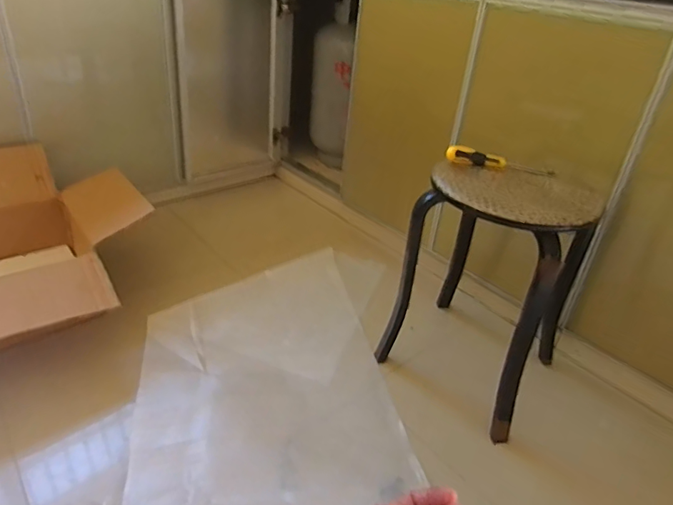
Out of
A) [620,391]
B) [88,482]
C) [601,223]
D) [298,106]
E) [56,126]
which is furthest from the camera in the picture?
[56,126]

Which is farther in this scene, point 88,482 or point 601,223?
point 601,223

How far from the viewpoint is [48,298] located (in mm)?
914

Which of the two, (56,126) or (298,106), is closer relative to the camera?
(298,106)

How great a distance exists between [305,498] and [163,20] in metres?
1.320

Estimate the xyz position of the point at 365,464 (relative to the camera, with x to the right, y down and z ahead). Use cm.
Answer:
(5.0, 36.8, 86.0)

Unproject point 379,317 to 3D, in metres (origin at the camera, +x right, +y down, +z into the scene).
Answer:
(0.104, 0.157, 1.184)

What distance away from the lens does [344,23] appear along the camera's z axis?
1612 mm

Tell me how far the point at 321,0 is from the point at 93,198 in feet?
3.518

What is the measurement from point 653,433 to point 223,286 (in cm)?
103.6

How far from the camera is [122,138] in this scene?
7.877 feet

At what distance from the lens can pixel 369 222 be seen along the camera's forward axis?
1569mm

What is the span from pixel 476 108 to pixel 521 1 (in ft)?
1.490

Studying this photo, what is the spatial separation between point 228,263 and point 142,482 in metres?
0.634

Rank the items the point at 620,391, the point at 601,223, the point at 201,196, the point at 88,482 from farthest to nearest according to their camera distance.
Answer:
the point at 201,196 > the point at 620,391 > the point at 601,223 > the point at 88,482

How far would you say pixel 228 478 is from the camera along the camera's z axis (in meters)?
0.820

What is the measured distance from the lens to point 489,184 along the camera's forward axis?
2.751 feet

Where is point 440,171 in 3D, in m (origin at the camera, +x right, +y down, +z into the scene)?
(0.190, -0.149, 0.869)

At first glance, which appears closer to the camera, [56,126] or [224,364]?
[224,364]

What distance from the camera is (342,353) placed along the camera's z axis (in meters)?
1.079

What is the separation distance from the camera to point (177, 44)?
1.422m

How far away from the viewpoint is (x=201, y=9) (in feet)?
4.709

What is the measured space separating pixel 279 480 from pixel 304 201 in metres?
1.060
